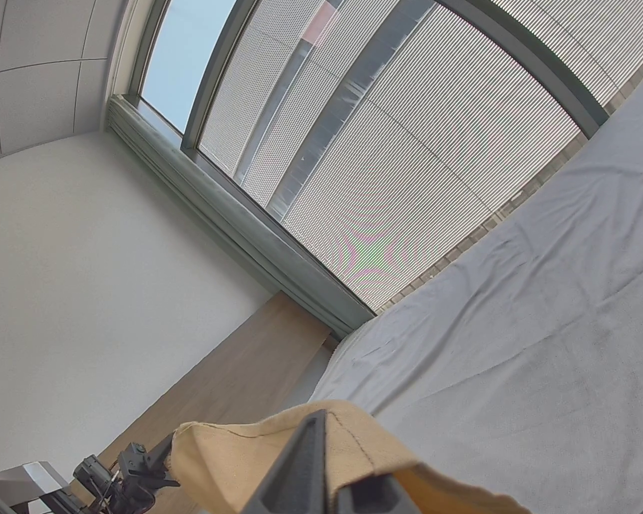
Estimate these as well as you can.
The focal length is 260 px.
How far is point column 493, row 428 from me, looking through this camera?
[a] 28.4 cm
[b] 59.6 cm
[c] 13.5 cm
a
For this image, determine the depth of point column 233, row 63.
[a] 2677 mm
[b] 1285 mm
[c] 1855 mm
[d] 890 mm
b
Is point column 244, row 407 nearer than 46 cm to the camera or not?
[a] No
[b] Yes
a
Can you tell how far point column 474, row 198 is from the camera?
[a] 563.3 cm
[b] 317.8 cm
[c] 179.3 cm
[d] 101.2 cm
d
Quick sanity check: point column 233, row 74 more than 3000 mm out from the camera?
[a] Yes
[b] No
b
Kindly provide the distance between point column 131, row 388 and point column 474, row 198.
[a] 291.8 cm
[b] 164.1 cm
b
